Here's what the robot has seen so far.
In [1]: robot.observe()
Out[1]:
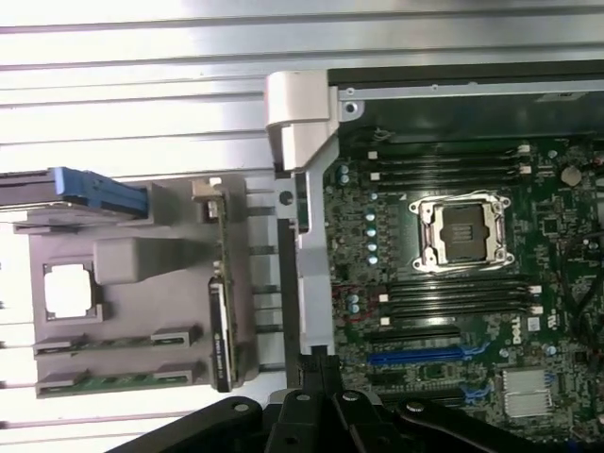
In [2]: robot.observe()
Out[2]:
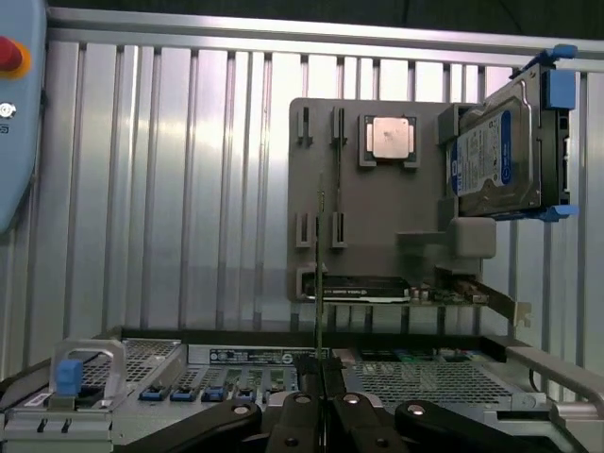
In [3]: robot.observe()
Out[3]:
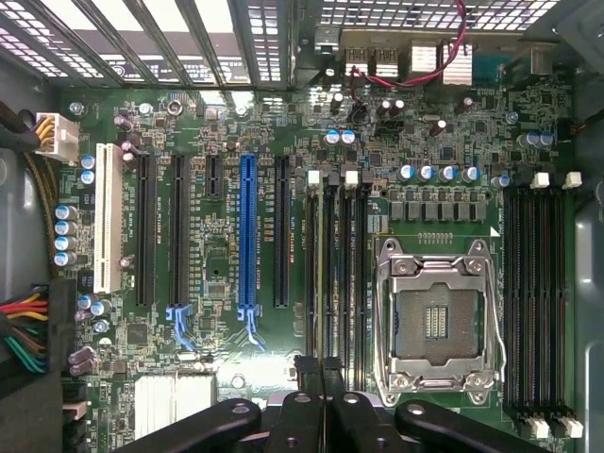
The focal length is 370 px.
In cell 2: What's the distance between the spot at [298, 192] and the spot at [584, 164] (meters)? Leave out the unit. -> 0.33
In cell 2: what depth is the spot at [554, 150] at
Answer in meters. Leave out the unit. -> 0.25
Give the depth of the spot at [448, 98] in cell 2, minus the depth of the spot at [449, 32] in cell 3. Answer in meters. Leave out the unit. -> 0.21
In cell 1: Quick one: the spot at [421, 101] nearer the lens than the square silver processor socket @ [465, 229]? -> Yes.
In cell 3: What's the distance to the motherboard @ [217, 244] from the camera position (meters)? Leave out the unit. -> 0.23
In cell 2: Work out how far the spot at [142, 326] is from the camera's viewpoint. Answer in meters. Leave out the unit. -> 0.39
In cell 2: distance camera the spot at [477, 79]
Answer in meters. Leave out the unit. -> 0.41
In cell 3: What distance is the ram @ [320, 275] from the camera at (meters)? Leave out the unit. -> 0.23
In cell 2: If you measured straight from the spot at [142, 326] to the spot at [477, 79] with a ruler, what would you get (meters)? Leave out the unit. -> 0.45
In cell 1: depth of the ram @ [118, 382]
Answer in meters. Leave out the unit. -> 0.35
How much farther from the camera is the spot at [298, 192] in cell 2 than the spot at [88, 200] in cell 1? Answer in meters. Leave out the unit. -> 0.15
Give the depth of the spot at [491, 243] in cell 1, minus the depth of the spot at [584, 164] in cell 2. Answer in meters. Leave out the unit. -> -0.06
